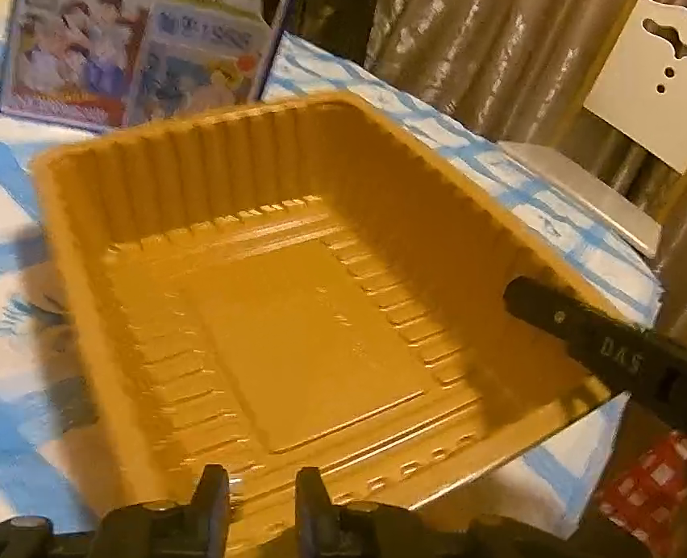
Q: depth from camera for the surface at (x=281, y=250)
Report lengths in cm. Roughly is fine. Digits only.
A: 36
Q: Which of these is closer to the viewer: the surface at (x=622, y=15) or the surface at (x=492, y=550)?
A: surface at (x=492, y=550)
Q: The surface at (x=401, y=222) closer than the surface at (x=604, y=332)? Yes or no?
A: no
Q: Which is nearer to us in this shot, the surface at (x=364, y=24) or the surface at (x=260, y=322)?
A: surface at (x=260, y=322)
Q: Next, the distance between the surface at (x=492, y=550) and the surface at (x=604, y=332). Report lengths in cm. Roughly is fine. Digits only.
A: 14
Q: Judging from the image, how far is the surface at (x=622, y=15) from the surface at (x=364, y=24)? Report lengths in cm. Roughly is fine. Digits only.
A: 86
